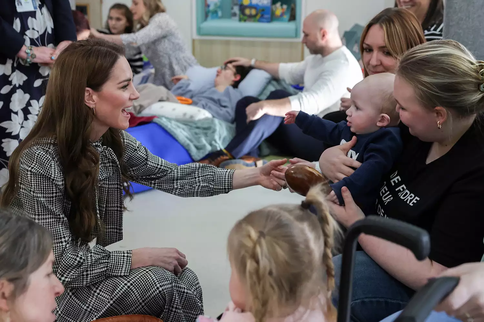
(1) The houndstooth blazer at (108, 198) is how far from the camera in metres? Digits only.
Solution: 2.3
(2) Can you tell me which is farther away, the bald man at (310, 101) or the woman with long brown hair at (384, 46)?
Solution: bald man
(3) Hey, which is nearer the camera, the baby in navy sweatshirt at (368, 135) or the white pillow at (176, 111)?
Solution: baby in navy sweatshirt
